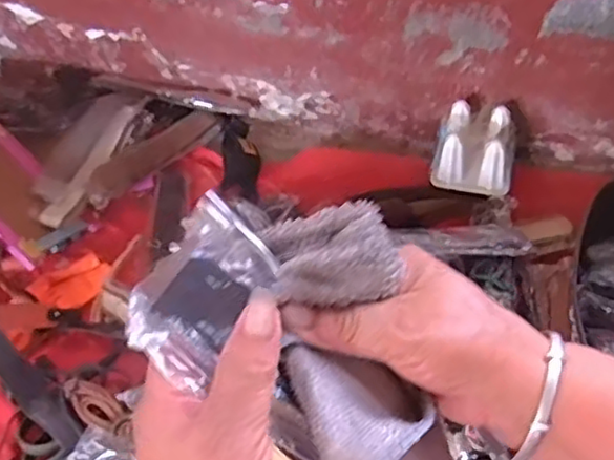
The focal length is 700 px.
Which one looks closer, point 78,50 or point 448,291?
point 448,291

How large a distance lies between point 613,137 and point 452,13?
33.1 cm

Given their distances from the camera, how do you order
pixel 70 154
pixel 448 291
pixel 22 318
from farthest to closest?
pixel 70 154, pixel 22 318, pixel 448 291

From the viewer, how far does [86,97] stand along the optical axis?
4.131 feet

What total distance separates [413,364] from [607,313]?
24.49 inches

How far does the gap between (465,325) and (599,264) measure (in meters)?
0.704

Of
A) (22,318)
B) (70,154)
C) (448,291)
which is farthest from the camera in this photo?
(70,154)

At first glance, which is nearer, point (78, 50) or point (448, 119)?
point (448, 119)

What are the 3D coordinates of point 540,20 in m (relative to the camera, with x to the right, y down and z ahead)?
(0.326, -0.292, 0.937)

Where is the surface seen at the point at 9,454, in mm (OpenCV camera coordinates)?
(-350, 273, 909)

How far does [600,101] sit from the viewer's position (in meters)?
1.009

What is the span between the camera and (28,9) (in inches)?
48.13

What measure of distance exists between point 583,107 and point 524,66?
12.0 cm

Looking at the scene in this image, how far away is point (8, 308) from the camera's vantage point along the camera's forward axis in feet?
3.245

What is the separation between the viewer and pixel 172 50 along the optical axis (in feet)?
3.918

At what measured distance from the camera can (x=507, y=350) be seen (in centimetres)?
29.4

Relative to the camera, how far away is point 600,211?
3.196ft

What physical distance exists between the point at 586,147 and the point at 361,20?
16.28 inches

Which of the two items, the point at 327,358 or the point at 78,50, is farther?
the point at 78,50

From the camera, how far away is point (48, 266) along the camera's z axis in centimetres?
106.1

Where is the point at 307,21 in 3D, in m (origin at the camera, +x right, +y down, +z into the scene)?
(0.006, -0.307, 1.054)

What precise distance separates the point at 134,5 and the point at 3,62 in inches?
12.93

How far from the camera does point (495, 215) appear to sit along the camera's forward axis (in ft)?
3.254
